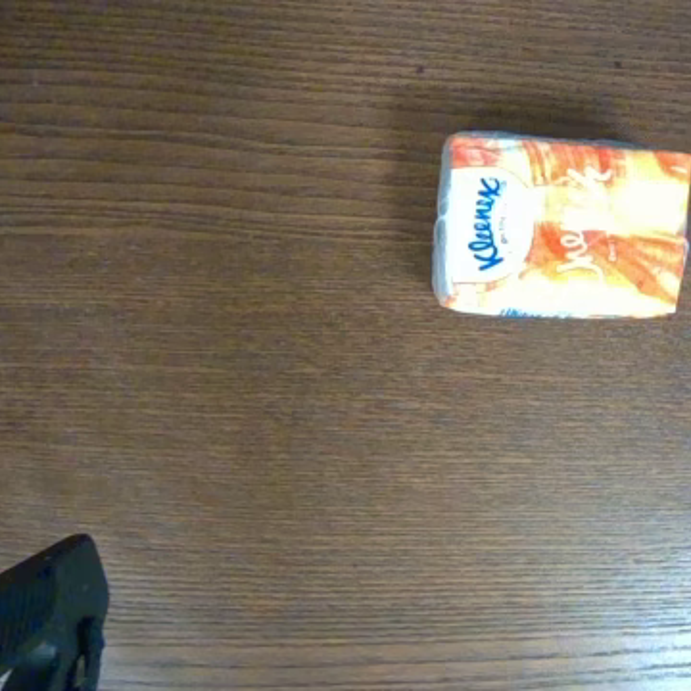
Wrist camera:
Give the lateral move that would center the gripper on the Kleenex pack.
From here, 4.6 centimetres right.
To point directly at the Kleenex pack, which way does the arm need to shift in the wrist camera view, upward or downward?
Go up to aim at the Kleenex pack.
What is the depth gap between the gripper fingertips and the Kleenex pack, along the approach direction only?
Roughly 11.4 centimetres.
